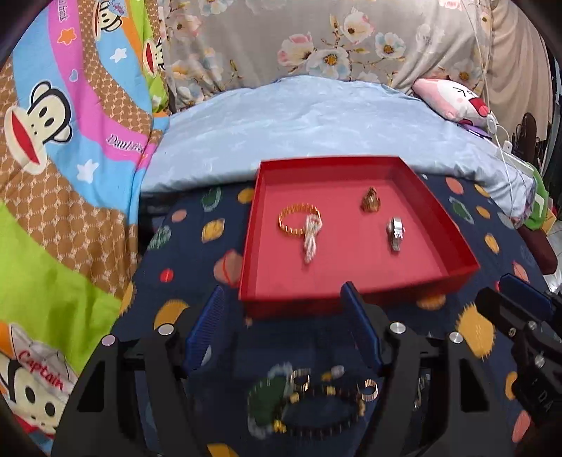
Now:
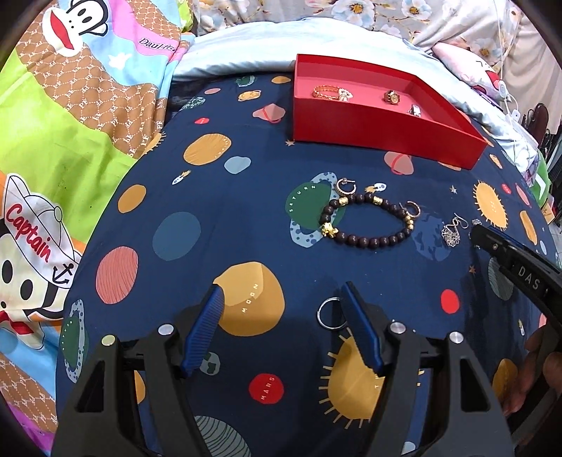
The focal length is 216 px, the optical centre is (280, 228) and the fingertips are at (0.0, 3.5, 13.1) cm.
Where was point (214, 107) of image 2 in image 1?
[179, 251]
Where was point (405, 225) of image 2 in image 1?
[358, 409]
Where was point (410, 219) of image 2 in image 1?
[363, 403]
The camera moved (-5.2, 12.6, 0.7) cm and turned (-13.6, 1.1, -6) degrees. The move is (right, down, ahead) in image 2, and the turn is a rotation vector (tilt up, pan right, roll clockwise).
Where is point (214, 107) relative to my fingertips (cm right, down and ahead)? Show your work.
In image 1: (179, 251)
Lens distortion: too large to triangulate
Depth: about 26.8 cm
Right of the camera: about -9.6 cm
Down from the camera: about -17.6 cm
Offset = (right, down, depth) - fingertips = (-9.6, -17.6, 26.8) - (0.0, 3.5, 13.1) = (-9.6, -21.1, 13.7) cm
Between the fingers? no
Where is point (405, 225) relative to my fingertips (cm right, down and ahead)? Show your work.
In image 1: (358, 409)
Lens distortion: too large to triangulate
Depth: about 15.2 cm
Right of the camera: about 10.0 cm
Down from the camera: about -0.2 cm
Offset = (right, down, depth) - fingertips = (10.0, -0.2, 15.2) - (0.0, 3.5, 13.1) = (10.0, -3.7, 2.1) cm
Between the fingers? no
